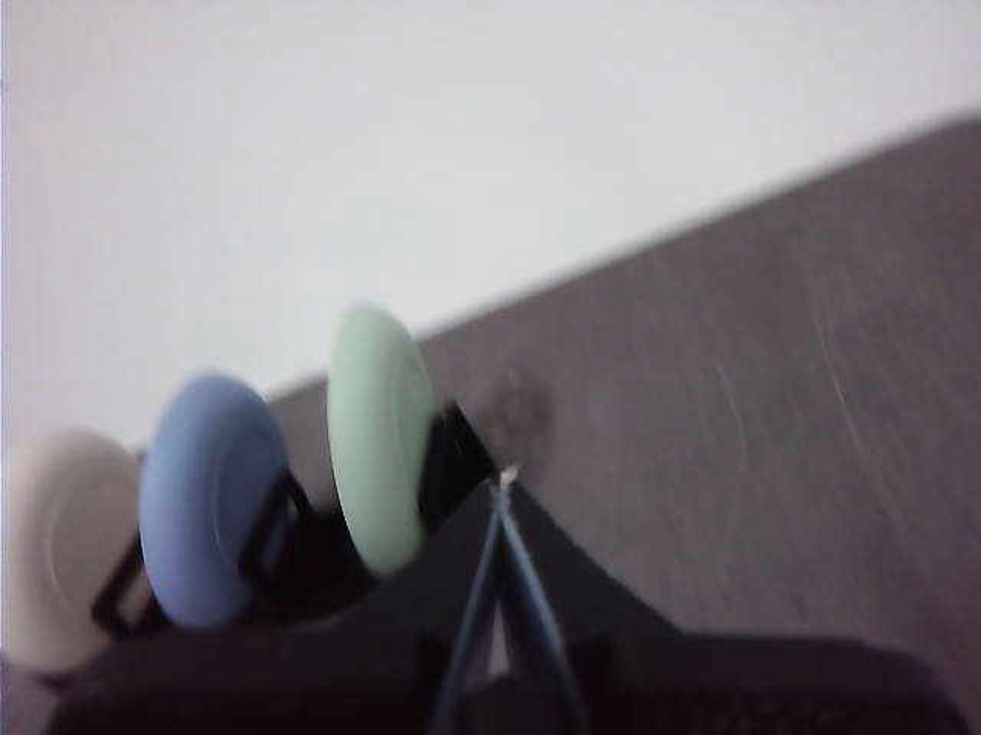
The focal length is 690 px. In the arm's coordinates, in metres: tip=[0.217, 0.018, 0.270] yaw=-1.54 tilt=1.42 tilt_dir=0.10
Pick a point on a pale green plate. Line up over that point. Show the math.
Pale green plate: at (379, 438)
Where the gripper would land: below the picture
Offset right in the picture ≈ -0.129 m
Offset up in the picture ≈ 0.229 m
Picture right, in the arm's axes = (cos(yaw), sin(yaw)) = (cos(-1.54), sin(-1.54)) = (0.031, -1.000)
Picture up, in the arm's axes = (-sin(yaw), cos(yaw)) = (1.000, 0.031)
Move = offset right · picture right + offset up · picture up = -0.129 · (0.031, -1.000) + 0.229 · (1.000, 0.031) = (0.225, 0.136) m
New position = tip + move = (0.217, 0.018) + (0.225, 0.136) = (0.442, 0.154) m
Distance to move = √(0.225² + 0.136²) = 0.263 m
Lined up to begin with (within 0.02 m)? 0.263 ≥ 0.02, so no
